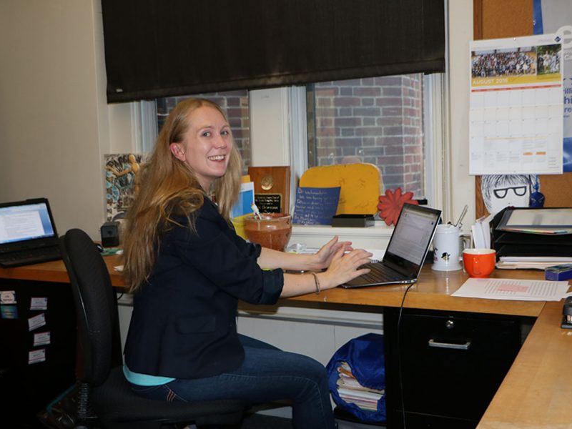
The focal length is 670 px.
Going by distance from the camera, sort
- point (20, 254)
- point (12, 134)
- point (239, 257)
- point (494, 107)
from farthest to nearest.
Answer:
1. point (12, 134)
2. point (20, 254)
3. point (494, 107)
4. point (239, 257)

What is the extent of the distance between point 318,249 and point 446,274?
2.08 ft

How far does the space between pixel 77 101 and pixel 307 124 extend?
3.72 ft

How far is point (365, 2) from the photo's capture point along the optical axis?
8.49 feet

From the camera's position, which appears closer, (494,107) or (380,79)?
(494,107)

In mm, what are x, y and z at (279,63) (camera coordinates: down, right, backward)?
(-628, -28, -2782)

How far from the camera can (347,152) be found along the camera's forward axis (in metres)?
2.95

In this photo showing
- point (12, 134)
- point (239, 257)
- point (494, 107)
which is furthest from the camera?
point (12, 134)

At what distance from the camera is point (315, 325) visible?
115 inches

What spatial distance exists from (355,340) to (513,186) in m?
0.82

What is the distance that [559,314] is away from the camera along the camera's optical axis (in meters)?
1.62

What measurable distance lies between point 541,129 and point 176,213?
1.38 m

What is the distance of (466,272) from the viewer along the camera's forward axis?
218 cm

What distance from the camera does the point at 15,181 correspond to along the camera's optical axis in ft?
11.4

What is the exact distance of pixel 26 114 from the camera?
3397 millimetres

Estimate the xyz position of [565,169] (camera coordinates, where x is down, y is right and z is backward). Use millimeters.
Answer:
(-162, 993, -2357)

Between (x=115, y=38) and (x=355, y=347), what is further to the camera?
(x=115, y=38)

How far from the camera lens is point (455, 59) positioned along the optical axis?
249cm

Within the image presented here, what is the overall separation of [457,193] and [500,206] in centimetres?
17

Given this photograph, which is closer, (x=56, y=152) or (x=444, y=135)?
(x=444, y=135)

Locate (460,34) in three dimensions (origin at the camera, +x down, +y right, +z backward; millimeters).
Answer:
(-668, 649, -2466)

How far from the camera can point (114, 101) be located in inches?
125

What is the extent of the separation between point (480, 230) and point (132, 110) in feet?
6.14
